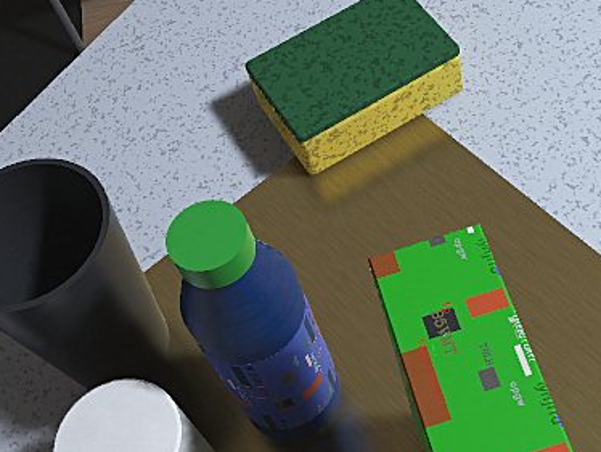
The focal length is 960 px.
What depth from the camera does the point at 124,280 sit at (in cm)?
42.8

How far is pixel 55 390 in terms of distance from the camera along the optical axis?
19.62 inches

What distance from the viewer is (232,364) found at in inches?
15.20

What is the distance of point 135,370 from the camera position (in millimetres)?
475

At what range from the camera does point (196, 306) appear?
366 mm

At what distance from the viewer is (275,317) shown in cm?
37.1

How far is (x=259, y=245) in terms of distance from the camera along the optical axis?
370 mm

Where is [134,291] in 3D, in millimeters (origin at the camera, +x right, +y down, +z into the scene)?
(-75, 30, 441)

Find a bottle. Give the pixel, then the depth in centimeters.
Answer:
[253,322], 36.7 centimeters

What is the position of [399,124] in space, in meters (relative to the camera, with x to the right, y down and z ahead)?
(0.056, -0.057, 0.541)

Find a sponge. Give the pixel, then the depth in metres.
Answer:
(355, 76), 0.522 metres

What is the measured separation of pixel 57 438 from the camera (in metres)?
0.409

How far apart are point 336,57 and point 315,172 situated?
2.54 inches

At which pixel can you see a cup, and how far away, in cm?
(39,250), 46.9 cm

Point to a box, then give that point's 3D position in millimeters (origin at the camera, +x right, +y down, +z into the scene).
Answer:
(484, 427), at (53, 58, 274)
